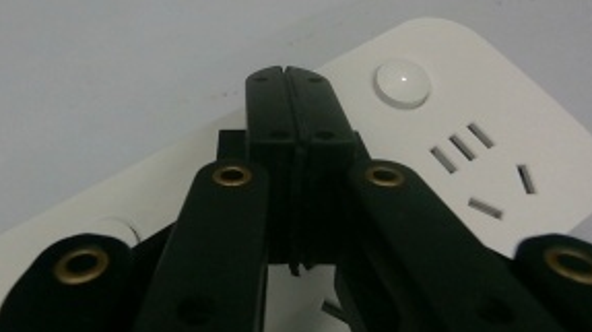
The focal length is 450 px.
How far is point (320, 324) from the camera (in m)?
0.092
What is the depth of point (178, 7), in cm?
17.9
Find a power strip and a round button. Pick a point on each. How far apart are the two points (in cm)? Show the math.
Power strip: pixel (475, 151), depth ~ 11.2 cm
Round button: pixel (403, 81), depth ~ 12.1 cm
Difference across the image ~ 2.4 cm
Depth difference = 12.1 - 11.2 = 0.9 cm
Total distance = sqrt(difference across the image**2 + depth difference**2) = sqrt(2.4**2 + 0.9**2) = 2.6 cm
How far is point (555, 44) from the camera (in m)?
0.169
